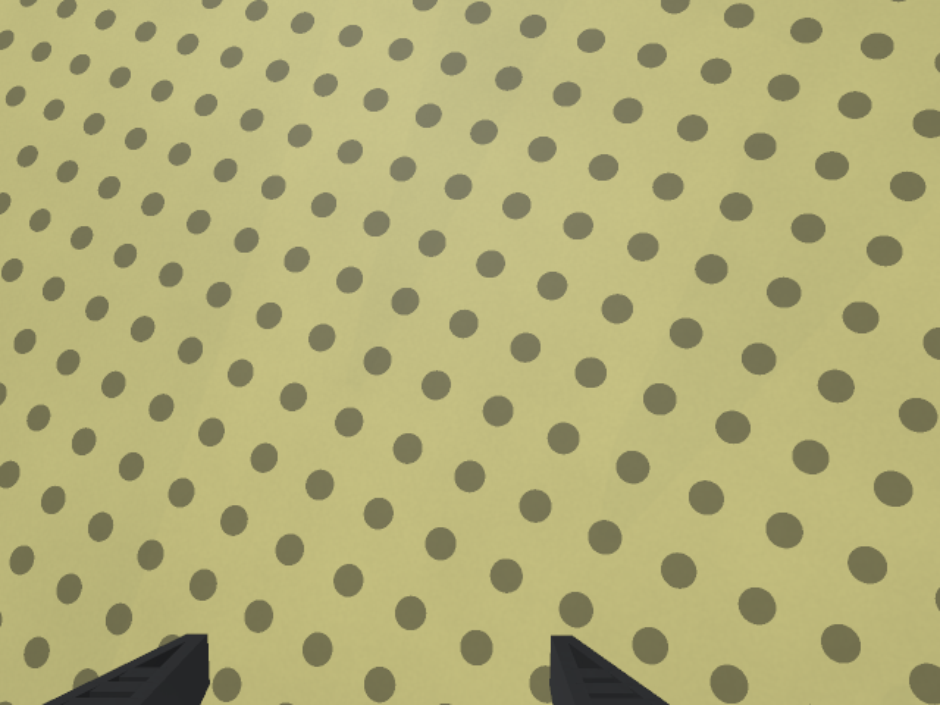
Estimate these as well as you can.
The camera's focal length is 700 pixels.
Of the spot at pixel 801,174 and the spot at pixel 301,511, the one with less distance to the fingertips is the spot at pixel 301,511.
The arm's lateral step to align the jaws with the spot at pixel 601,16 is 36 mm to the right.
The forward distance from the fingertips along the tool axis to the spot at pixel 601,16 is 47 mm.
